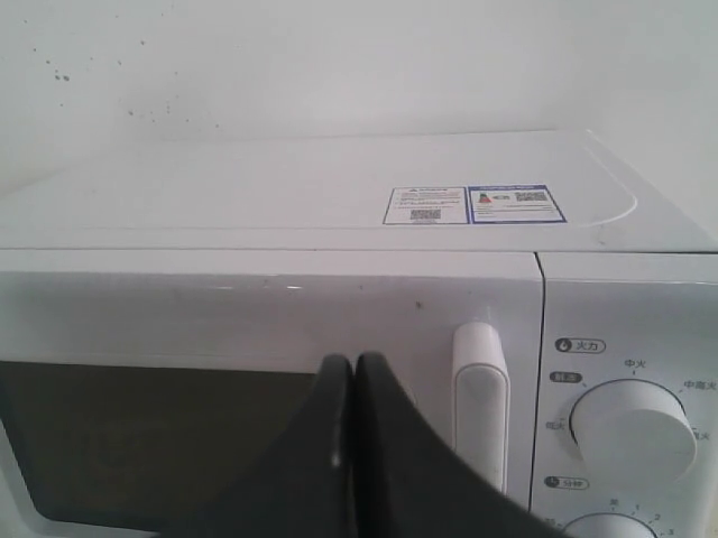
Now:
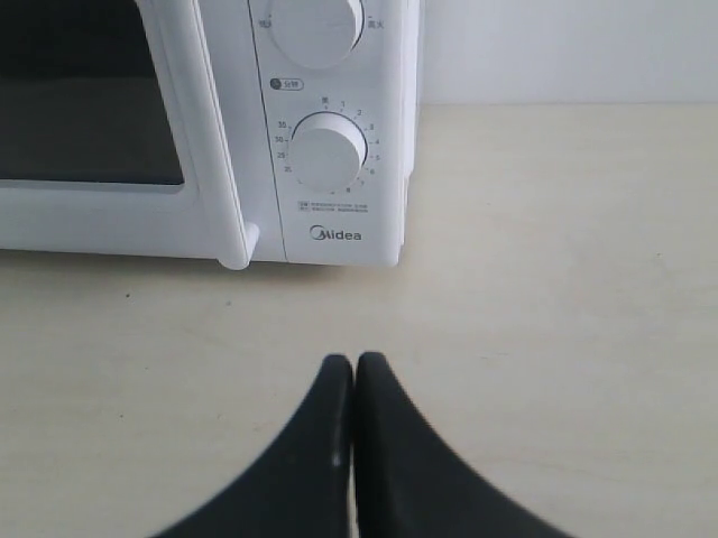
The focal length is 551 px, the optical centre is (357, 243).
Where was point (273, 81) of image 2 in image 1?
[549, 479]
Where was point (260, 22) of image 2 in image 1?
[547, 424]
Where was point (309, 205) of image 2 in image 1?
out of view
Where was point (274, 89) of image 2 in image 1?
[548, 486]
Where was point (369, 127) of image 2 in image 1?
[668, 532]
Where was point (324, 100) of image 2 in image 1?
[613, 502]
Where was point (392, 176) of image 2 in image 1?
out of view
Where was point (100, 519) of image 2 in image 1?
out of view
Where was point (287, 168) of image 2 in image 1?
out of view
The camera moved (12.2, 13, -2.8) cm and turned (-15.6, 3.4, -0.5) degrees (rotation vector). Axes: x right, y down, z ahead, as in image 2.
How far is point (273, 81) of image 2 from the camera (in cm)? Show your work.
Match in image 1: (549, 479)
Lens distortion: small
Without the rotation = (549, 479) rotated by (15.6, -3.4, 0.5) degrees = (499, 315)
Disparity in y = 315 - 81 = 234 px
Pixels from centre = 315 - 243 = 72 px
Depth = (focal length × move down - pixels from centre × move ahead) / disparity = (551 × 13 - 72 × (-2.8)) / 234 = (7163 - (-201.6)) / 234 = 7364.6 / 234 = 31.5 cm
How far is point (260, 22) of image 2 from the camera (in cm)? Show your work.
Match in image 1: (547, 424)
Lens distortion: small
Without the rotation = (547, 424) rotated by (15.6, -3.4, 0.5) degrees = (502, 267)
Disparity in y = 267 - 22 = 245 px
Pixels from centre = 267 - 243 = 24 px
Depth = (focal length × move down - pixels from centre × move ahead) / disparity = (551 × 13 - 24 × (-2.8)) / 245 = (7163 - (-67.2)) / 245 = 7230.2 / 245 = 29.5 cm
